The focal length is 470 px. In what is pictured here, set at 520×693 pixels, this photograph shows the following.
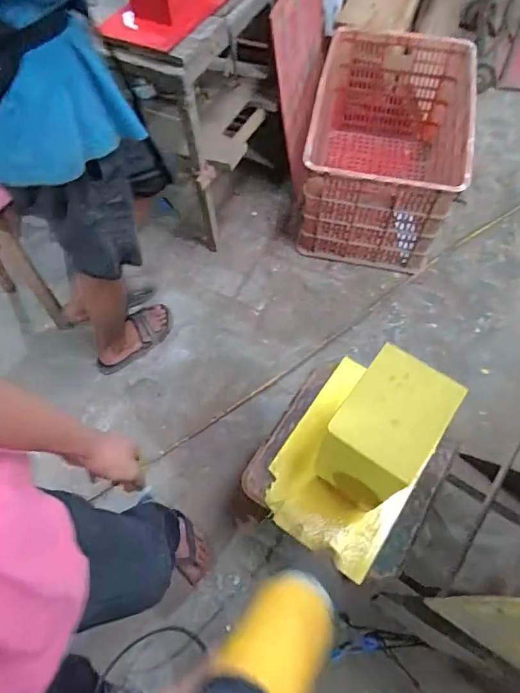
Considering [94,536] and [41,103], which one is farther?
[41,103]

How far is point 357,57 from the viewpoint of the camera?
5.077ft

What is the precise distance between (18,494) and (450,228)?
5.084 ft

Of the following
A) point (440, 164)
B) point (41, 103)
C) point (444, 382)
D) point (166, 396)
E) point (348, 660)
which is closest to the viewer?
point (444, 382)

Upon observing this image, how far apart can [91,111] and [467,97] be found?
1302mm

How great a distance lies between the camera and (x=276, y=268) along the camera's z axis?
5.153ft

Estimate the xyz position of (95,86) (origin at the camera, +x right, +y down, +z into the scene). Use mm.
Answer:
(-224, -355, 641)

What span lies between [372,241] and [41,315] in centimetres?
106.6

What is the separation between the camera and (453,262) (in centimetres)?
155.2

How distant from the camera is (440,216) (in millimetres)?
1296

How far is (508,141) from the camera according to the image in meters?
1.739

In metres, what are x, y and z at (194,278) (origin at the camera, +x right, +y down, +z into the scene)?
(-0.211, -0.217, 1.507)

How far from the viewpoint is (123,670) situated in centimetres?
102.6

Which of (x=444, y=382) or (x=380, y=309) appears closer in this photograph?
(x=444, y=382)

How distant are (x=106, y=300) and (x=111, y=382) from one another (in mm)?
247

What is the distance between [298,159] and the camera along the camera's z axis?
1.573m

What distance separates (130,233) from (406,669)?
109.1 cm

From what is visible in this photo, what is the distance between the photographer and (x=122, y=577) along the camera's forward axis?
0.592 metres

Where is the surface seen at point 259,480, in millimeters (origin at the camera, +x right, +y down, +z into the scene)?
(-2, 220, 774)

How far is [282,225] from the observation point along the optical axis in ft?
5.266

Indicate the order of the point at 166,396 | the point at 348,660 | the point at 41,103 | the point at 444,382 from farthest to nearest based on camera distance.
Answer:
the point at 166,396
the point at 348,660
the point at 41,103
the point at 444,382

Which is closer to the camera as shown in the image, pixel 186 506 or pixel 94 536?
pixel 94 536

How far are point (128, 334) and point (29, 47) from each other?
86.1 cm
